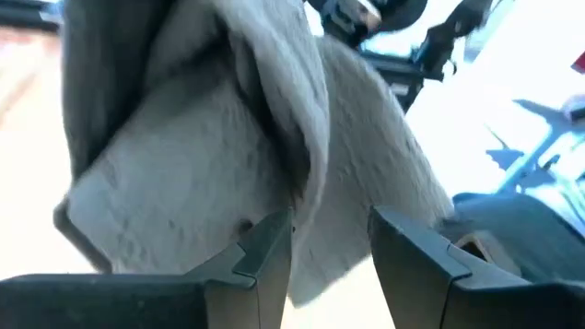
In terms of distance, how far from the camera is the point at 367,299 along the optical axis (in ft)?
0.841

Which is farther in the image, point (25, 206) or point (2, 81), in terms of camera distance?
point (2, 81)

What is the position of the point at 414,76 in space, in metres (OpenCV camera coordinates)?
(0.269, -0.194, 0.657)

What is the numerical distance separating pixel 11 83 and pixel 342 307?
43.7 centimetres

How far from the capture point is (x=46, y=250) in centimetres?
22.4

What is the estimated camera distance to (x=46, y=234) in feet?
0.762

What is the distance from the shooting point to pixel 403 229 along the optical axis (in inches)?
3.15

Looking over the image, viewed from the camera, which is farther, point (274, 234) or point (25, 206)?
point (25, 206)

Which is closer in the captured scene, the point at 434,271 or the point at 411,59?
the point at 434,271

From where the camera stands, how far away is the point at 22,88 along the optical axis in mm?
345

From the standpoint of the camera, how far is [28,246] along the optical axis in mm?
223

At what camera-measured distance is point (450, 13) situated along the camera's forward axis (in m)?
0.592

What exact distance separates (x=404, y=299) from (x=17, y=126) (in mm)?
391

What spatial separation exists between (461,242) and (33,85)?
50.2 cm

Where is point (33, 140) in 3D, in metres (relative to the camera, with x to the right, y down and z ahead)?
(-0.258, -0.024, 0.296)

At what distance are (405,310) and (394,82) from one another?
2.155 ft

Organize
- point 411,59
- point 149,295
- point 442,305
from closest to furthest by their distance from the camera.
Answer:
point 149,295 → point 442,305 → point 411,59

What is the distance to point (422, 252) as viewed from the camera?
0.066 m

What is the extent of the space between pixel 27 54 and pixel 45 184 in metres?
0.245

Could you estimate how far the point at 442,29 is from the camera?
61.5 centimetres

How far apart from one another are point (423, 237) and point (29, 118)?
39.9 centimetres

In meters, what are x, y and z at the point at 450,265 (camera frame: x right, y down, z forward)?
(0.032, 0.021, 0.061)

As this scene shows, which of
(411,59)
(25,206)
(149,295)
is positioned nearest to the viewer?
(149,295)
